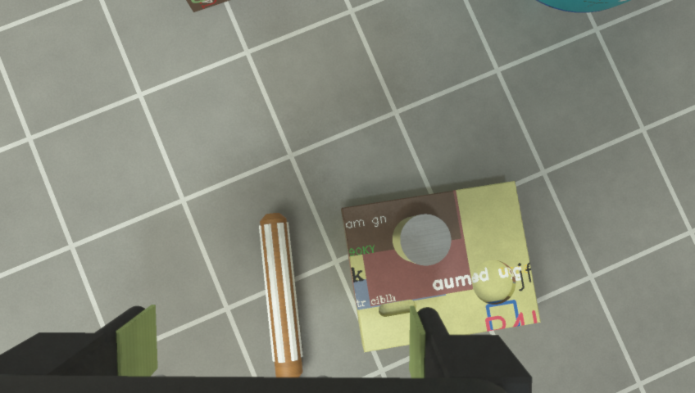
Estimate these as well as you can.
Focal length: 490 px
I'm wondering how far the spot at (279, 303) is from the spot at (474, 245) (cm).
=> 9 cm
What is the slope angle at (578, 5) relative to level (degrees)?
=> 78 deg
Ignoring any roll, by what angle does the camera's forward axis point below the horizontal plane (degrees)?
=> 85 deg
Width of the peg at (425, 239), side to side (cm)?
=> 2 cm
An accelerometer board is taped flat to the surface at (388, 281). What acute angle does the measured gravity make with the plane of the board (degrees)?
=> 90 deg
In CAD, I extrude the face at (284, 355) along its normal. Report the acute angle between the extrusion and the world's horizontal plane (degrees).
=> 83 deg
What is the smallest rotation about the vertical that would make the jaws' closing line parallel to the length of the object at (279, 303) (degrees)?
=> 83 deg
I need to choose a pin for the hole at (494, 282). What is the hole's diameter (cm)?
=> 2 cm
